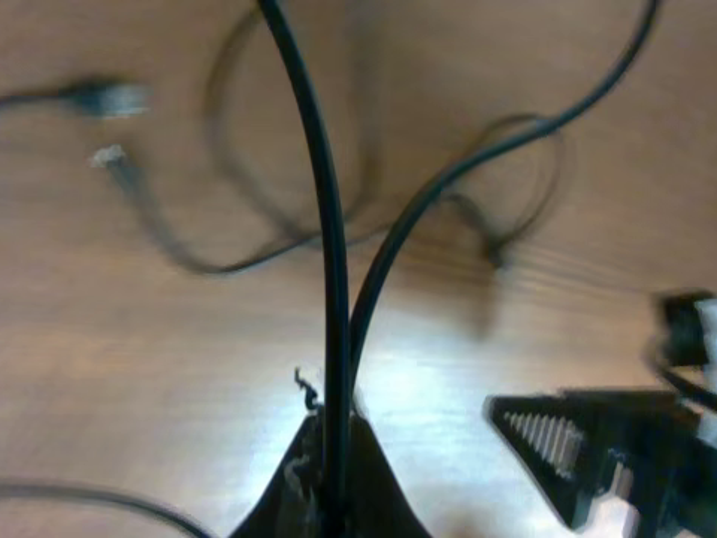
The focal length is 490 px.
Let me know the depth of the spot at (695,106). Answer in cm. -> 44.0 cm.
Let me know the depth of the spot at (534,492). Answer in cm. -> 47.3 cm.
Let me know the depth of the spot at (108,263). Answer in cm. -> 25.2 cm.
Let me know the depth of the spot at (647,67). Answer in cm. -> 40.0 cm.
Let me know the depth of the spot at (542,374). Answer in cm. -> 43.4 cm.
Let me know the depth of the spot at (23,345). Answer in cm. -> 24.3 cm.
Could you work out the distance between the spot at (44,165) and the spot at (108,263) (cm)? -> 5.6 cm.
